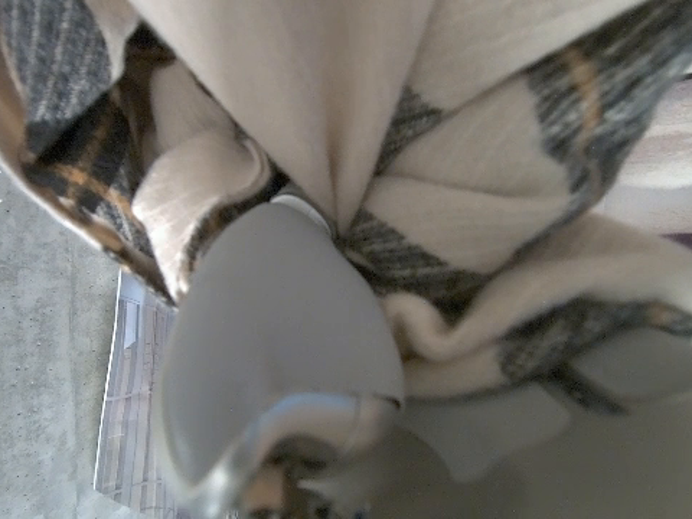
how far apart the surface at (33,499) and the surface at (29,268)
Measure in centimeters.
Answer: 53 cm
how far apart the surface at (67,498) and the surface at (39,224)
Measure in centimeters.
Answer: 67 cm
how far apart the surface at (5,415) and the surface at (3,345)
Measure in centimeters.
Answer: 15 cm
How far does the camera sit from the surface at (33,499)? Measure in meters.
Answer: 0.67 m
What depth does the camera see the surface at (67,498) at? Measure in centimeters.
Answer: 74 cm
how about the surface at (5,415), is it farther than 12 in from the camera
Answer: Yes
